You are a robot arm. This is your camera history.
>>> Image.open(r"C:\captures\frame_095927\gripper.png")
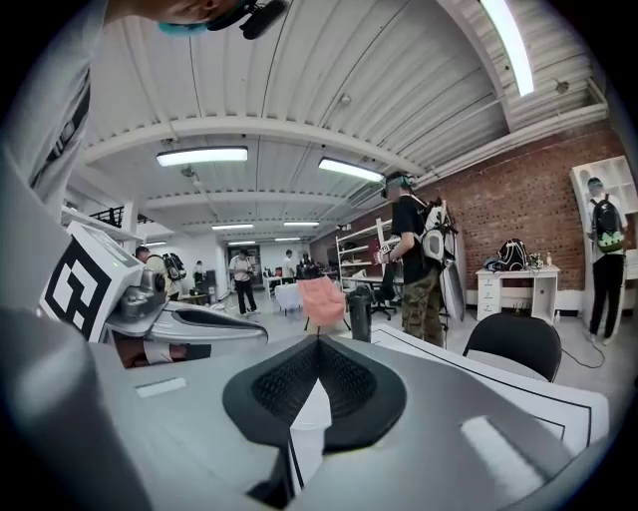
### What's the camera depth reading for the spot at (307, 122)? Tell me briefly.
I'd estimate 1.48 m.

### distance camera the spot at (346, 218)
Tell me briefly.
Roughly 5.06 m from the viewpoint.

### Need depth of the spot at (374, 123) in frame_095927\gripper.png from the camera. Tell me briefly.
I'd estimate 1.50 m.

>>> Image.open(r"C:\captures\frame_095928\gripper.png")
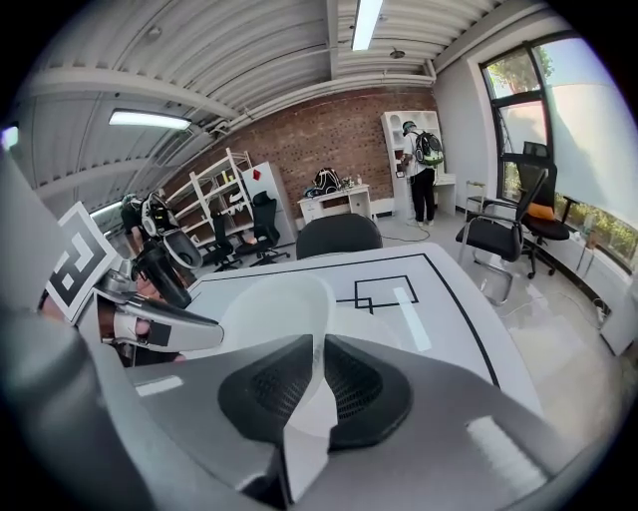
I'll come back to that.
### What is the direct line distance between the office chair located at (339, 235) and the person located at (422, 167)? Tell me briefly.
roughly 2.01 m

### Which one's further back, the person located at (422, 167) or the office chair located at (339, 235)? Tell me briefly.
It's the person.

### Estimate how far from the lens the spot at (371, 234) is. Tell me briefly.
Roughly 0.65 m.

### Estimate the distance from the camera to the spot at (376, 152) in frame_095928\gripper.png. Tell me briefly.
The depth is 2.30 m.

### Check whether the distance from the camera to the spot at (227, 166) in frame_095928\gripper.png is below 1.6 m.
No

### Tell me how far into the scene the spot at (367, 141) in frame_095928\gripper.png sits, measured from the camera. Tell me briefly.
Roughly 2.22 m.

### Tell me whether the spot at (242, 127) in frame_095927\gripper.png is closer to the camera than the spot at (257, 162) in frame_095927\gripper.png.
Yes

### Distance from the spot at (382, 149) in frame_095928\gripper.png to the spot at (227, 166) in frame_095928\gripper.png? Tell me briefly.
The distance is about 2.91 m.

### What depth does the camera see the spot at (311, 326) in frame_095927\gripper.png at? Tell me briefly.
The spot at (311, 326) in frame_095927\gripper.png sits about 2.48 m away.

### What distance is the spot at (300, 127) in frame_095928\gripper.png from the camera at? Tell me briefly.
That's 2.19 m.

